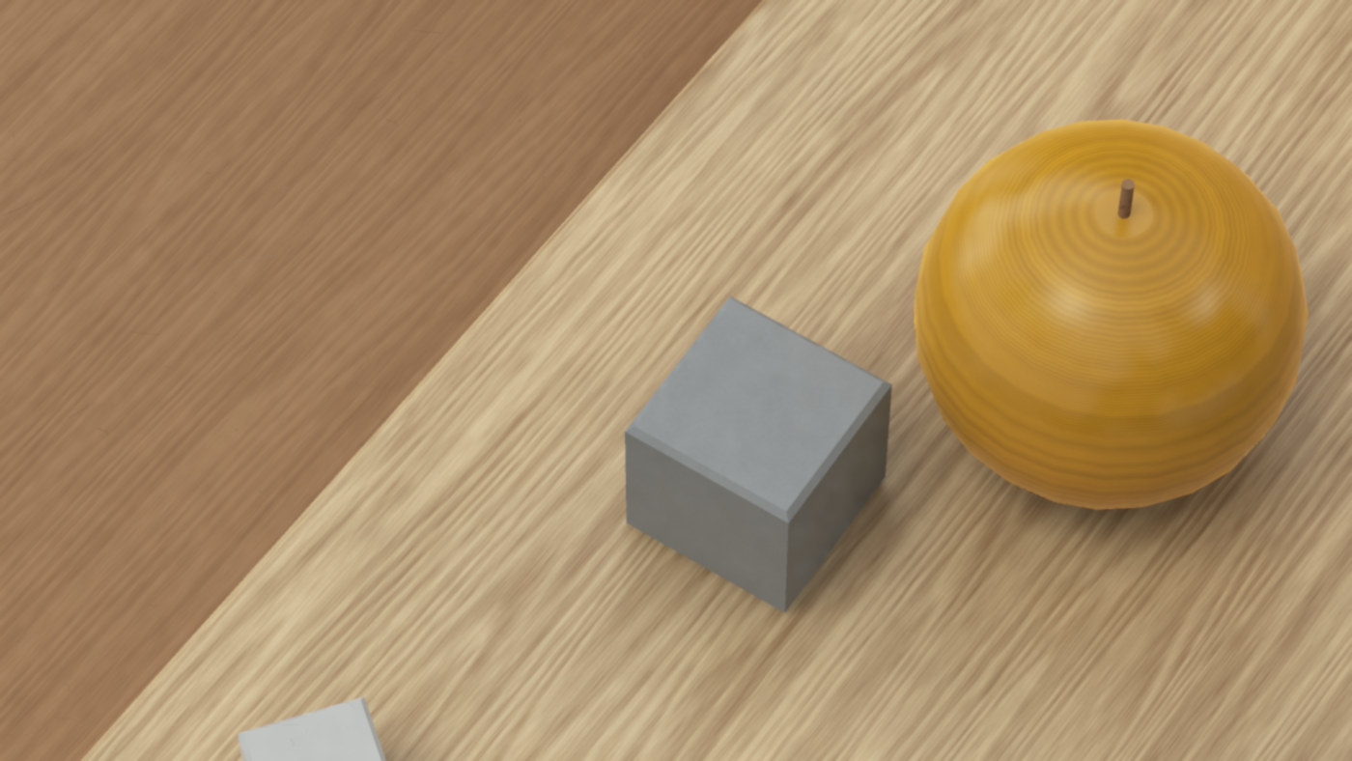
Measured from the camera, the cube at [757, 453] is 94.4cm away.
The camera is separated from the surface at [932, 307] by 94.9cm.
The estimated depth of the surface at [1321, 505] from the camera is 98.2cm.
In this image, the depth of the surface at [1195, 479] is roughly 94.8cm.
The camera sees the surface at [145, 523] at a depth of 182.1cm.
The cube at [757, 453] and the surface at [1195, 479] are 8.8cm apart.
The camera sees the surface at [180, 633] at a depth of 179.5cm.
